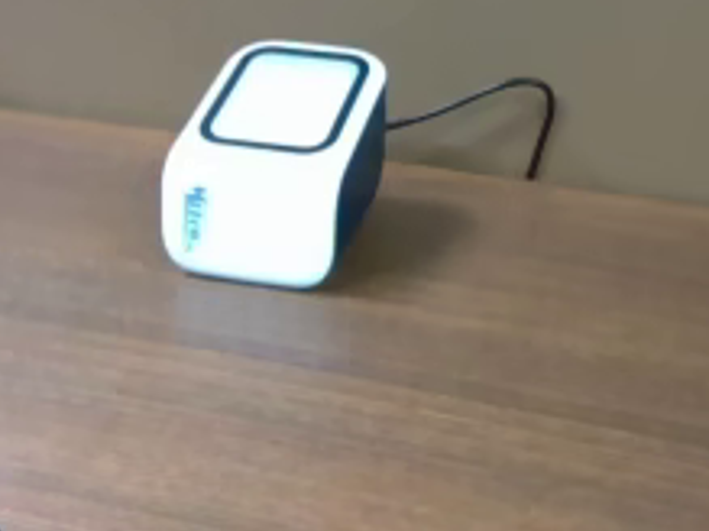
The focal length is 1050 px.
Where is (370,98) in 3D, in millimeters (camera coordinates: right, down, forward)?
(10, -85, 535)

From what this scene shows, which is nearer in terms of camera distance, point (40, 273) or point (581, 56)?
point (40, 273)

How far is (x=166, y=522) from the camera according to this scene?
384 mm

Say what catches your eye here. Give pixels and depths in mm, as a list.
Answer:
- scanner (273, 160): 510 mm
- thin black lead (548, 114): 615 mm

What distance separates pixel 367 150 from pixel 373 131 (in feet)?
0.034

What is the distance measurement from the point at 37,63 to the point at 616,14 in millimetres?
390

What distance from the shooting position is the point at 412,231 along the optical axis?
1.888ft

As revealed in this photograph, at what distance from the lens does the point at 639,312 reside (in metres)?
0.496

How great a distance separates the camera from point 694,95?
57.6 centimetres

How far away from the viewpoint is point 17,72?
742 millimetres

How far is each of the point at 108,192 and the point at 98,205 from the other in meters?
0.020

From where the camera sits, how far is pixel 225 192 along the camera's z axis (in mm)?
513

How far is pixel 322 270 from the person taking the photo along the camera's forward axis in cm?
51.5

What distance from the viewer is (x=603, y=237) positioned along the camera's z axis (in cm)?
56.2

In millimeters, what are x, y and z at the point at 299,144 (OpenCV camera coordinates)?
(-25, -59, 517)

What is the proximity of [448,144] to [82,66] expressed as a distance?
0.252m

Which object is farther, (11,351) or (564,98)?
(564,98)
